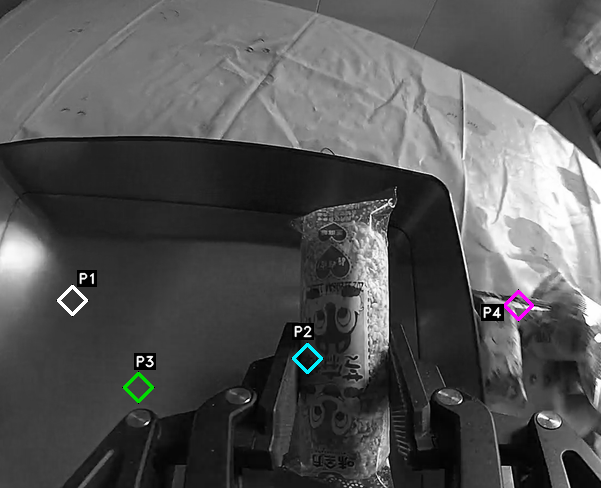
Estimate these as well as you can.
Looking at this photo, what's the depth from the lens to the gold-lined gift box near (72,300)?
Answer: Approximately 0.150 metres
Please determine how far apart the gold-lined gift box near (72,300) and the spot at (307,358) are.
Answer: Approximately 0.136 metres
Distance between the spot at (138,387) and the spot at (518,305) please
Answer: Approximately 0.202 metres
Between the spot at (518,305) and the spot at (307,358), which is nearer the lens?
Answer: The spot at (307,358)
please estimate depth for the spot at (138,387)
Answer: Approximately 0.138 metres
